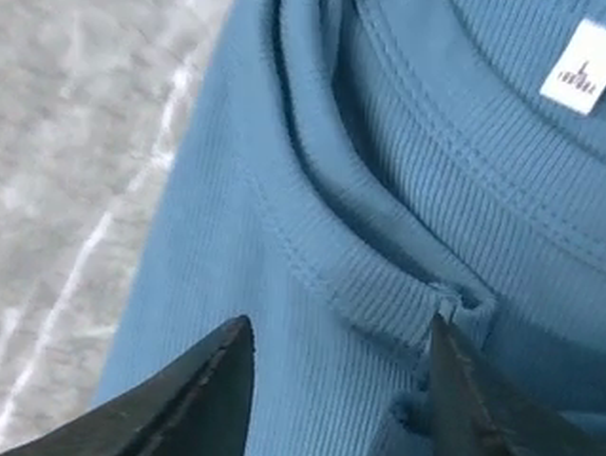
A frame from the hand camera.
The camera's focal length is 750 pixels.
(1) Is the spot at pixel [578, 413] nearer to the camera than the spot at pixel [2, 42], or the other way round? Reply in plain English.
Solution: The spot at pixel [578, 413], by the look of it.
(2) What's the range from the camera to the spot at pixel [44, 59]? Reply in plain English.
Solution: Around 217mm.
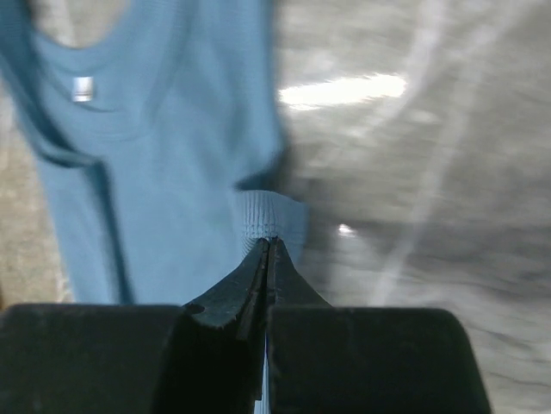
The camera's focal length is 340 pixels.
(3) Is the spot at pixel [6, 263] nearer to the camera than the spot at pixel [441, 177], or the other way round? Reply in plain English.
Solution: The spot at pixel [441, 177], by the look of it.
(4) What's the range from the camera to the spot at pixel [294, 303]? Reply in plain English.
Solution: Around 80mm.
